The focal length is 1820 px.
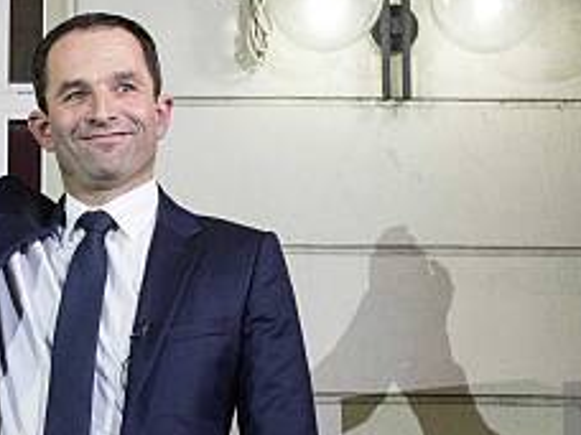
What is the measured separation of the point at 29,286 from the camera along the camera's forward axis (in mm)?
2225

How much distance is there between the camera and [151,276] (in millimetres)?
2185

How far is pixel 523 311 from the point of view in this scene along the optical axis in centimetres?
308

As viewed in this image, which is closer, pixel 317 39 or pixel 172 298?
pixel 172 298

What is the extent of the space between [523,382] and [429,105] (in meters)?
0.51

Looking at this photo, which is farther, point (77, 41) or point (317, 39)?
point (317, 39)

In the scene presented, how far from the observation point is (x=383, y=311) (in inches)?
121

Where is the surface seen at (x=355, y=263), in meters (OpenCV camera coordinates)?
(0.11, 0.08, 3.10)

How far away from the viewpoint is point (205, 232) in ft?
7.35

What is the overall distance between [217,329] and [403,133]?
1087 millimetres

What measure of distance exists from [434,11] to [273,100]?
32 cm

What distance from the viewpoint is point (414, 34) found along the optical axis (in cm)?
318

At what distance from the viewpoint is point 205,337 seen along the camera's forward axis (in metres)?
2.13

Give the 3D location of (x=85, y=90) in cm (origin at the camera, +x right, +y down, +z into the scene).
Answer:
(-25, -15, 224)

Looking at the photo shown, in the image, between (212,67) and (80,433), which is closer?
(80,433)

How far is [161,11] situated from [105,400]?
3.95ft

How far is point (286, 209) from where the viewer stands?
3.12 m

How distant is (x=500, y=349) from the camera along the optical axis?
307cm

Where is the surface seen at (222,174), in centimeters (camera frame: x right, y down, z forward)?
(-11, -7, 313)

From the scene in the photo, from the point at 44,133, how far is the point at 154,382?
0.38m

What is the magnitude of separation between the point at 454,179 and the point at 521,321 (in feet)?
0.90
